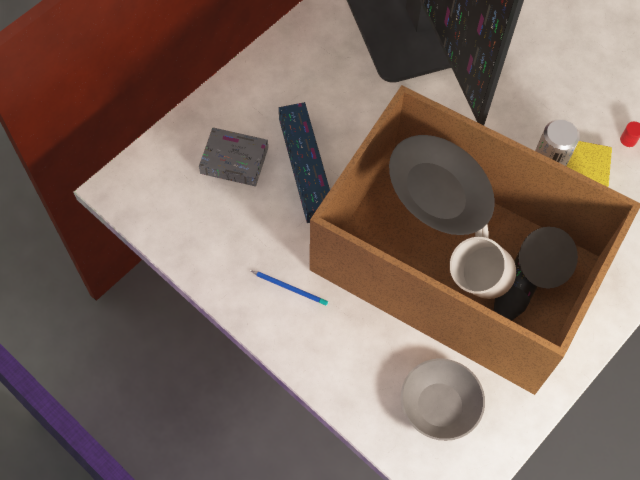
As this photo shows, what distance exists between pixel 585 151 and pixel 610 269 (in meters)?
0.198

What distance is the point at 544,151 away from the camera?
1435 millimetres

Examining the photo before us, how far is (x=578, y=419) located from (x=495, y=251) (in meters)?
0.772

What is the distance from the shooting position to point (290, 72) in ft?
5.306

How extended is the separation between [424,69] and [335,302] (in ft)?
1.466

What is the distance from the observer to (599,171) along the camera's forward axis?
1514mm

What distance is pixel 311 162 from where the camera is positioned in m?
1.498

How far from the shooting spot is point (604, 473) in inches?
77.69

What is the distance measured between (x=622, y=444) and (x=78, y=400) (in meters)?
1.146

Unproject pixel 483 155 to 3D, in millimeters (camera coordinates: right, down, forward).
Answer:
(243, -126, 1421)

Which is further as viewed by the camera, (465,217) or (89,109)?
(89,109)

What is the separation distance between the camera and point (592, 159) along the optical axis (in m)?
1.523

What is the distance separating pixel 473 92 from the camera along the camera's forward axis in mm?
1432

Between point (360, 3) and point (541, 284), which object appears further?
point (360, 3)

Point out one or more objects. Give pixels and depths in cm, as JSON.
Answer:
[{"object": "plate", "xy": [441, 184], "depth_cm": 137.1}, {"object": "pen", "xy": [290, 287], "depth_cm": 143.7}]

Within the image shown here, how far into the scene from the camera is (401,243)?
1.478 m

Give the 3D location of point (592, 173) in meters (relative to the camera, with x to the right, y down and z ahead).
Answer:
(0.431, -0.105, 1.512)
